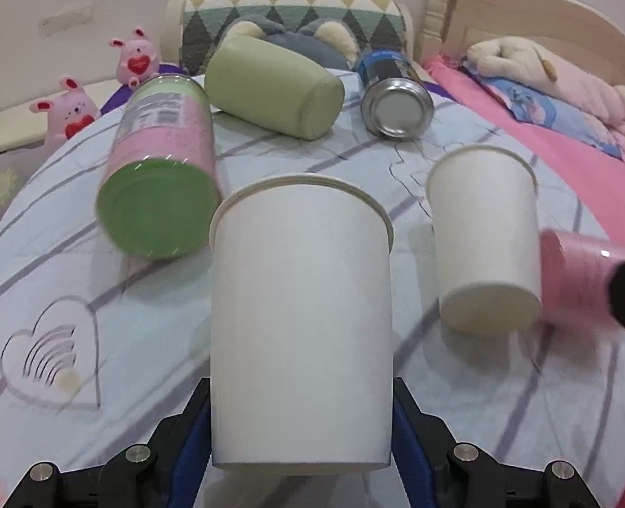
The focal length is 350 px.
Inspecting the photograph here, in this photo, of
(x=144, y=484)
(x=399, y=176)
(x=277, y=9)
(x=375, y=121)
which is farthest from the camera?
(x=277, y=9)

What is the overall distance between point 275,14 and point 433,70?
0.543m

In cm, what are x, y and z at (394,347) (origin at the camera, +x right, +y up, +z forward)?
(3.9, -4.3, 15.8)

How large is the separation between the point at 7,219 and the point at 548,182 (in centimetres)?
49.8

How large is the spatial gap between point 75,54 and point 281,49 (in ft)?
3.990

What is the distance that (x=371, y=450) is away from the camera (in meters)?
0.077

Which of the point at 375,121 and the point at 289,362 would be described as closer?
the point at 289,362

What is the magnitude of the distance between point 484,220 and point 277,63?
7.87 inches

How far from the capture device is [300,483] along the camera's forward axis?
111 mm

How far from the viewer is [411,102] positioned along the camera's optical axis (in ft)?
0.886

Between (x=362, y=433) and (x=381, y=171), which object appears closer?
(x=362, y=433)

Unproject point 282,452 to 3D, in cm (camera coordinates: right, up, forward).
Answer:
(-0.7, -4.6, 7.1)

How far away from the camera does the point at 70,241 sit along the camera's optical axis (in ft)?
0.590

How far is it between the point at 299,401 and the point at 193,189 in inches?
4.41

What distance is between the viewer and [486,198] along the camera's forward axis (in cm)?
15.8

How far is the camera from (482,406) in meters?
0.140

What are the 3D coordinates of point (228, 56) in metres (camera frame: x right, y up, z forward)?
(-0.068, 0.168, 0.254)

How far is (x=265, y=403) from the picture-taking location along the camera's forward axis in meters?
0.078

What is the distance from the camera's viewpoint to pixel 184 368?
0.138 meters

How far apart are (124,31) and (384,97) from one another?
1.157 meters

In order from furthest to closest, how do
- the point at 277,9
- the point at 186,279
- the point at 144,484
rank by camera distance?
the point at 277,9
the point at 186,279
the point at 144,484

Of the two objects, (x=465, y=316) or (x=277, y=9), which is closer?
(x=465, y=316)

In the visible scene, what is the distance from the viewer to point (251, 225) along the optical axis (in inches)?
4.21
